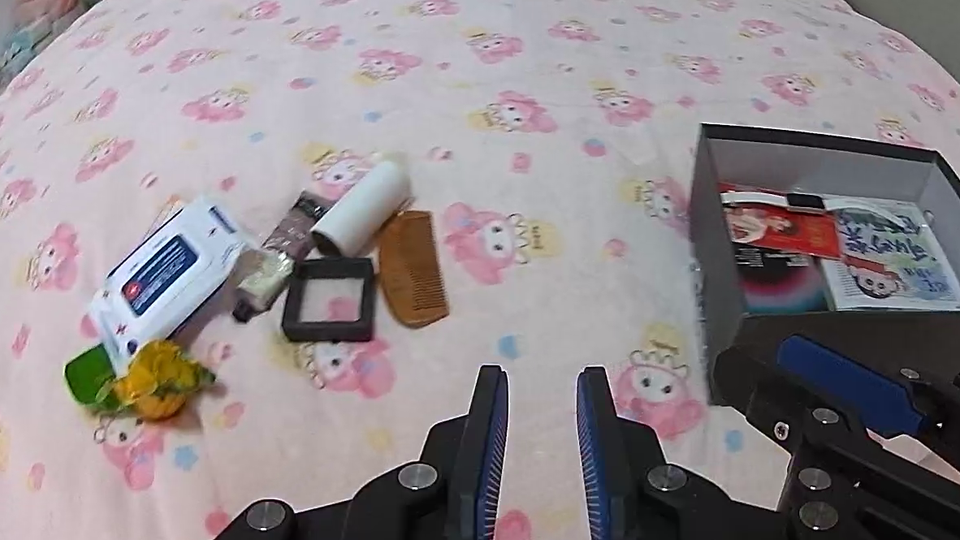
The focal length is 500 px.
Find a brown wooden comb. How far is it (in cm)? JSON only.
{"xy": [411, 280], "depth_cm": 38.5}
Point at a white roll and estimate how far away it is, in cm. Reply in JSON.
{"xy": [361, 211], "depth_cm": 39.5}
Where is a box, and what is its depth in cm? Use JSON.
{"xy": [944, 343], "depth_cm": 28.9}
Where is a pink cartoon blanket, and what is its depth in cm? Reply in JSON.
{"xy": [547, 79], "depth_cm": 61.6}
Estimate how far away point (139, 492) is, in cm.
22.7
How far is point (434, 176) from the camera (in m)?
0.468
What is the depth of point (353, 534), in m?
0.061
